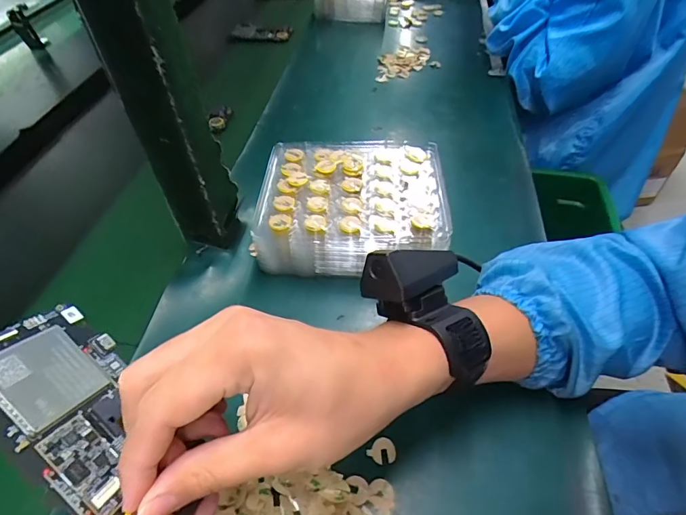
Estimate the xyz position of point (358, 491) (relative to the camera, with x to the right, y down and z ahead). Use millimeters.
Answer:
(11, 156, 276)

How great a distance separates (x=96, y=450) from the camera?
192 millimetres

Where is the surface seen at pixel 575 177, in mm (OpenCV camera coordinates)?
(392, -135, 700)

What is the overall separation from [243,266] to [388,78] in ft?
1.408

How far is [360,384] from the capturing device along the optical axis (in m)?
0.199

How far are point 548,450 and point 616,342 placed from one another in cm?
8.9

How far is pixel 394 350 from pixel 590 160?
601mm

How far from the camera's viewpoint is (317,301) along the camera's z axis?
382mm

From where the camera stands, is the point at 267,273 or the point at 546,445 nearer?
the point at 546,445

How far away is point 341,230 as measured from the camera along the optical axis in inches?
14.20

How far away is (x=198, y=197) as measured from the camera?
1.164ft

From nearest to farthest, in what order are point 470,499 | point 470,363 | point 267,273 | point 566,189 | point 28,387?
1. point 28,387
2. point 470,363
3. point 470,499
4. point 267,273
5. point 566,189

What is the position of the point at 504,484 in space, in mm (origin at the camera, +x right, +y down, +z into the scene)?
(109, 154, 280)

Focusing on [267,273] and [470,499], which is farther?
[267,273]

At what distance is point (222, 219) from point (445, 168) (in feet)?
0.823

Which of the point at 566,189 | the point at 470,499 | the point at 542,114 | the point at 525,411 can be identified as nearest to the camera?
the point at 470,499

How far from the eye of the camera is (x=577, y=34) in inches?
20.14

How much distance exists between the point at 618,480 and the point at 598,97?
50.7cm

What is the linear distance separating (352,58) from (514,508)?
0.672m

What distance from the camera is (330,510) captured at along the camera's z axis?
0.870 feet

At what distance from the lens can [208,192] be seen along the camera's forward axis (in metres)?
0.353

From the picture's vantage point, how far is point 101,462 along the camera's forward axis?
0.190m

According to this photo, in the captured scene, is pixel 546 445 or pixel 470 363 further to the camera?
pixel 546 445
